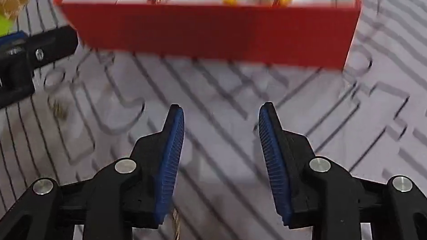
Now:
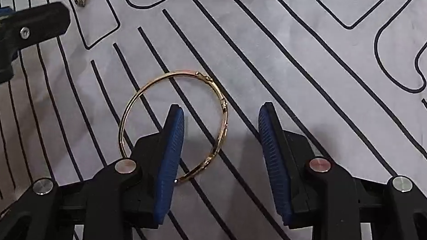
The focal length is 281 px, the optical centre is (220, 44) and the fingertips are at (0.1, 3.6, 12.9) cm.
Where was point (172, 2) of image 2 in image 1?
[136, 128]
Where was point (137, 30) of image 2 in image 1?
[109, 151]
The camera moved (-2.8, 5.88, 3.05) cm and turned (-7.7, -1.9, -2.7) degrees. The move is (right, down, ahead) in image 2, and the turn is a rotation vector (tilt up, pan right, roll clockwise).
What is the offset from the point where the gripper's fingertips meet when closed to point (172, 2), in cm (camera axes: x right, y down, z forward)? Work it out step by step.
Match in image 1: (136, 128)
Lens distortion: too large to triangulate
Depth by eye ≈ 17.1 cm
Right of the camera ≈ -3.0 cm
Down from the camera ≈ -2.7 cm
From the fingertips = (right, down, depth) − fingertips = (-3.0, -2.7, 17.1) − (0.1, 3.6, 12.9) = (-3.1, -6.3, 4.2) cm
Is that point where the fingertips would close? no
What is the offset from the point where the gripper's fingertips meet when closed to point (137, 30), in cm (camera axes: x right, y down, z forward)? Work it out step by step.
Match in image 1: (109, 151)
Lens distortion: too large to triangulate
Depth by eye ≈ 16.6 cm
Right of the camera = (x − centre x) × depth ÷ focal length = (137 − 220) × 16.6 ÷ 281 = -4.9 cm
Down from the camera = (y − centre y) × depth ÷ focal length = (30 − 44) × 16.6 ÷ 281 = -0.8 cm
From the fingertips = (right, down, depth) − fingertips = (-4.9, -0.8, 16.6) − (0.1, 3.6, 12.9) = (-5.0, -4.4, 3.7) cm
Is that point where the fingertips would close? no
